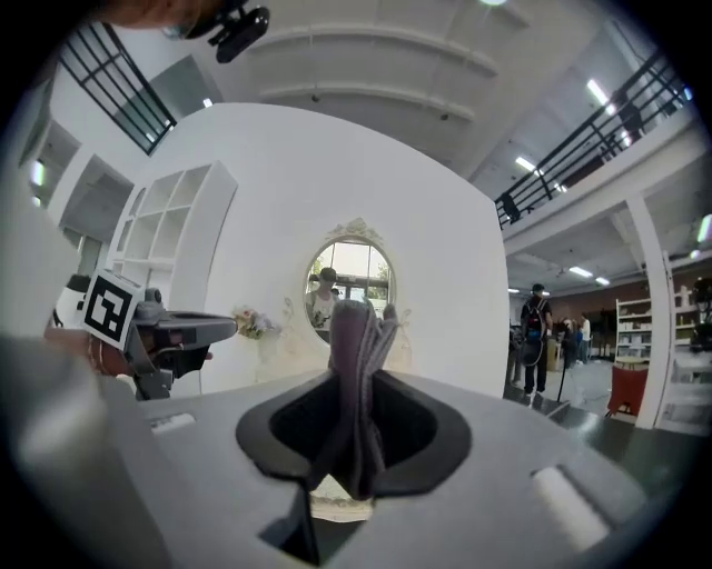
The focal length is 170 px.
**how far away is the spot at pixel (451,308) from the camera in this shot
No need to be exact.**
84cm.

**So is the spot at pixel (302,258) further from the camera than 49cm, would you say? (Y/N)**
Y.

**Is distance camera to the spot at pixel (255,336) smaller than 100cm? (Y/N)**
Y.

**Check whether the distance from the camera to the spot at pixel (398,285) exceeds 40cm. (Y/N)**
Y.

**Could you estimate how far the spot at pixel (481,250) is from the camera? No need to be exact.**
94cm.

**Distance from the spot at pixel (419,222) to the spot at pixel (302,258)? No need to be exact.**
70cm.

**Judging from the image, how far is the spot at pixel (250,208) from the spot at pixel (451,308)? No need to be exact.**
133cm.

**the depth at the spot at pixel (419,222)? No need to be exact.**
92cm.

